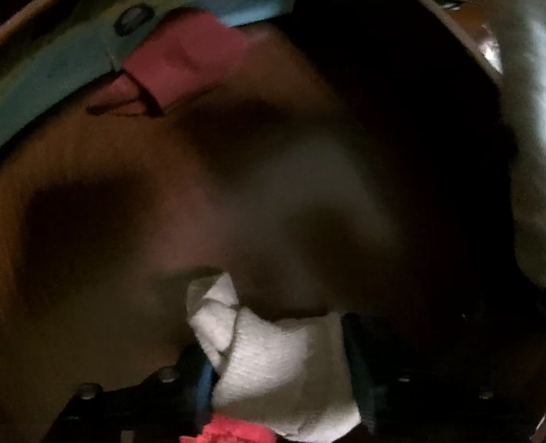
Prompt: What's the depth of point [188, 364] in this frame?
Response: About 82 millimeters.

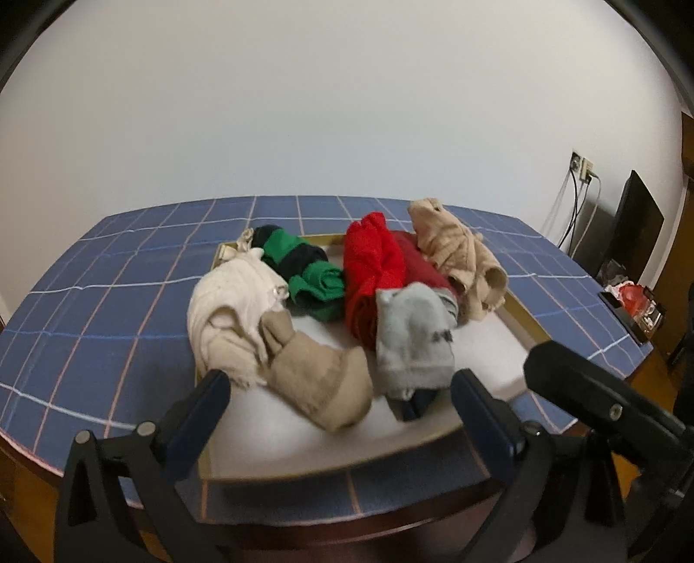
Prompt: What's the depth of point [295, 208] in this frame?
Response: About 476 millimeters.

